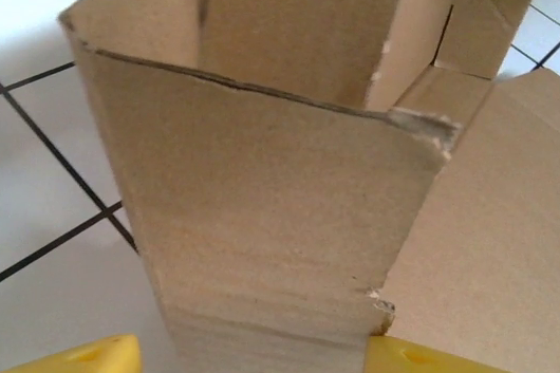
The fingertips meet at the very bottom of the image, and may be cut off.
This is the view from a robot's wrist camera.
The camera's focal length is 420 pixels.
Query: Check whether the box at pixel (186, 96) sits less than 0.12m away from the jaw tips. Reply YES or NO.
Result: YES
